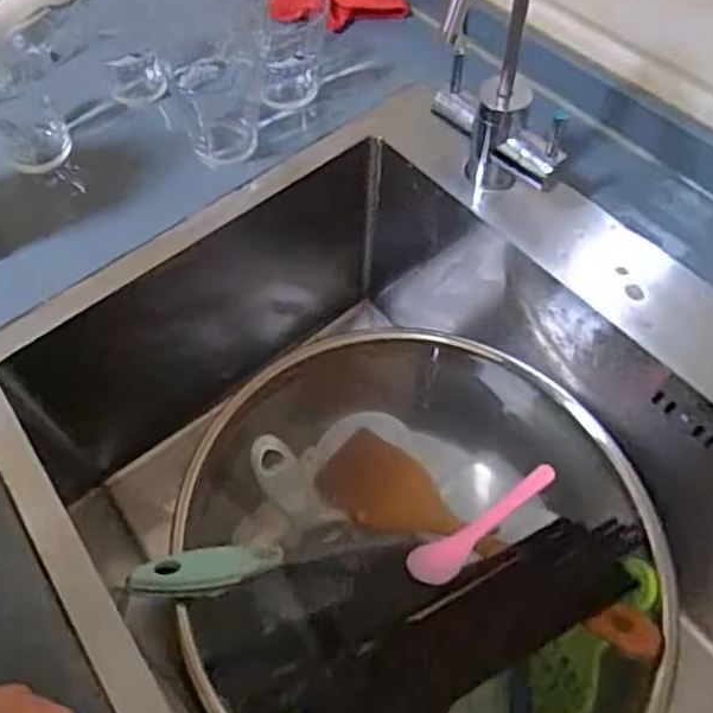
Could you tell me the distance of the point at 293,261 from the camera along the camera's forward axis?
0.784 metres

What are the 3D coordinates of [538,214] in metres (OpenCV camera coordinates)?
(0.136, -0.111, 0.552)

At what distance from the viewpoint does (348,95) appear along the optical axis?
59.6 centimetres

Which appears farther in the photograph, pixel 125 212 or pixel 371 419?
pixel 371 419

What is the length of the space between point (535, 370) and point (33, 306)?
1.277 ft

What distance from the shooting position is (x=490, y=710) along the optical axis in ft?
1.909

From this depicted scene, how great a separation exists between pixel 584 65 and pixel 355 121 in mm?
183

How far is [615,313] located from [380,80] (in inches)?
10.91

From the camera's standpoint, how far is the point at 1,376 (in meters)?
0.466

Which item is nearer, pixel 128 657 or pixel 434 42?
pixel 128 657

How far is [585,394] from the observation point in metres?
0.589

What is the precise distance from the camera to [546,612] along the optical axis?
1.726 feet

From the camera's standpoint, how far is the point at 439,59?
0.619 meters

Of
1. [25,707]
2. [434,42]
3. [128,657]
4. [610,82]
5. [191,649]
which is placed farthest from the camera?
[434,42]

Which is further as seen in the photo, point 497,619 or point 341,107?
point 341,107

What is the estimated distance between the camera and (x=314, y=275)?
2.578 ft

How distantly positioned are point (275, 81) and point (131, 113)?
0.436 feet

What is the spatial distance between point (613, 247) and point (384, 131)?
0.639 ft

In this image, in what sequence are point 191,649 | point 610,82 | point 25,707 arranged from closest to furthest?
point 25,707
point 191,649
point 610,82

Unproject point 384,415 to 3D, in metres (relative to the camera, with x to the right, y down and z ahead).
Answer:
(0.022, 0.047, 0.655)

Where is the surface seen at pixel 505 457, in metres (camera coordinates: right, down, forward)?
(0.120, 0.077, 0.640)

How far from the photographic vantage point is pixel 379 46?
2.069ft

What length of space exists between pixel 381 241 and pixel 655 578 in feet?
1.192
